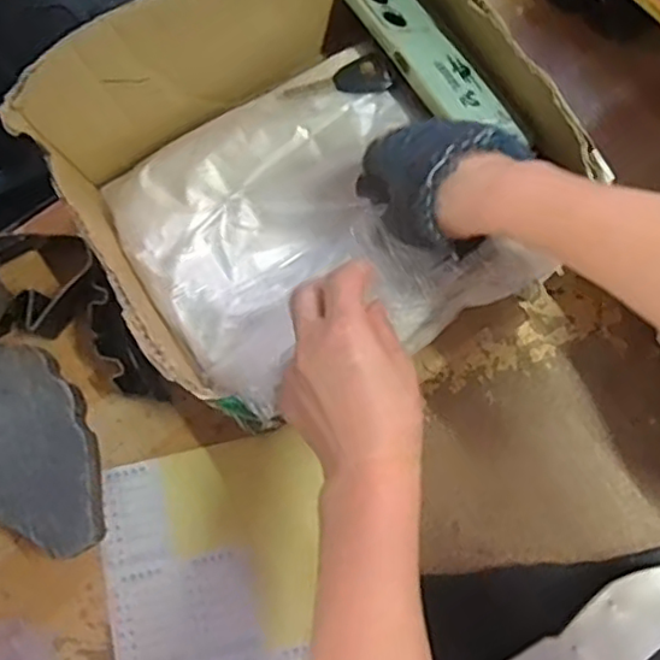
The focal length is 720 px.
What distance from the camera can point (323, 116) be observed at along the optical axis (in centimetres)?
52.2

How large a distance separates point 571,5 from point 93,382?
0.47 meters

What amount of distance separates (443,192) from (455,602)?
12.70 inches

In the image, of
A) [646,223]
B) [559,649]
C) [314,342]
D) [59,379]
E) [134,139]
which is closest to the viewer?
[646,223]

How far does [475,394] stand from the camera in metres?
0.51

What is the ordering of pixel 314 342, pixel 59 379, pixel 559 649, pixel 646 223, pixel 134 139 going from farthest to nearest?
pixel 134 139 > pixel 59 379 > pixel 559 649 > pixel 314 342 > pixel 646 223

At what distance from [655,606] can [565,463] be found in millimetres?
105

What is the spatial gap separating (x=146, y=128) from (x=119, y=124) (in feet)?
0.07

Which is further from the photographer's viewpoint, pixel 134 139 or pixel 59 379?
pixel 134 139

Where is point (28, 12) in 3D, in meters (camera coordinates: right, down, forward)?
(-0.391, -0.415, 0.986)

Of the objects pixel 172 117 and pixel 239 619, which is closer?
pixel 239 619

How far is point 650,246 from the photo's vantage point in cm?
30.4

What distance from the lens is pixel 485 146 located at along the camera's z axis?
38.8 centimetres

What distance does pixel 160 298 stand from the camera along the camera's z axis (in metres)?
0.49

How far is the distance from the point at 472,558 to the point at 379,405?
0.598 ft

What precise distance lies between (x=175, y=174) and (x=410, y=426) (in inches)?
10.81

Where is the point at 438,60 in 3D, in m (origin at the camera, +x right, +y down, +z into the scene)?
(0.079, -0.193, 0.512)

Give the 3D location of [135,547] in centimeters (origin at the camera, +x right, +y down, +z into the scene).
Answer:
(-13.2, 15.0, 51.1)

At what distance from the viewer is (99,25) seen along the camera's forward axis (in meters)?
0.45

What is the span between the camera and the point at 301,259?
0.50 meters

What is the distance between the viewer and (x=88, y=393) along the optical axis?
54.3 centimetres

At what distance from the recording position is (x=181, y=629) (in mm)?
499
